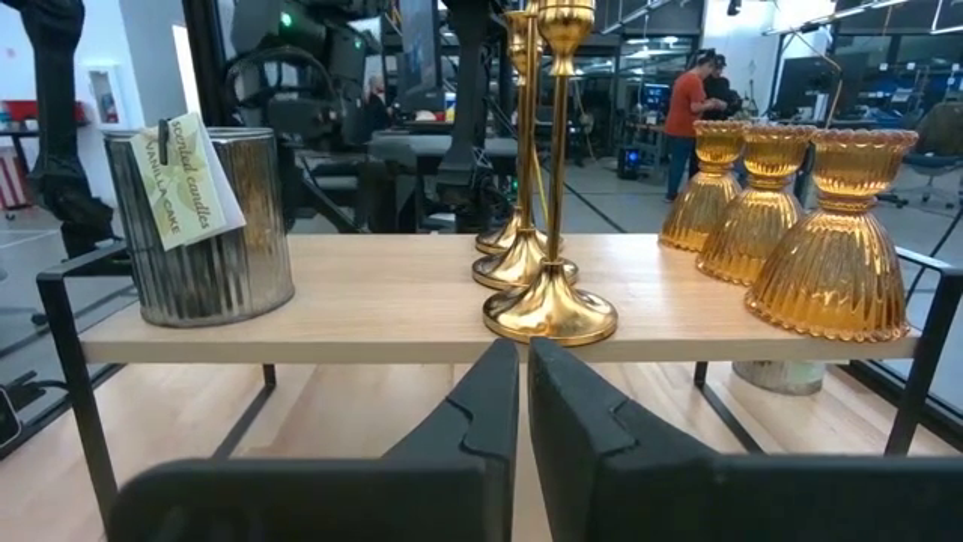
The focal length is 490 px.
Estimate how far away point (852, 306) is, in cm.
23.1
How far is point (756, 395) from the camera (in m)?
0.44
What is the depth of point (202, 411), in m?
0.42
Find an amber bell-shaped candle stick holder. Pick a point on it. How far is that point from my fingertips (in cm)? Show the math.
Where the fingertips would meet: at (525, 356), depth ≈ 10.9 cm
Amber bell-shaped candle stick holder: at (828, 288), depth ≈ 23.4 cm
Ahead = object depth - fingertip depth = 23.4 - 10.9 = 12.5 cm
Right of the fingertips ≈ 15.9 cm
Down from the fingertips ≈ -1.1 cm
Straight-line distance = √(ahead² + right² + down²) = √(12.5² + 15.9² + (-1.1)²) = 20.3 cm
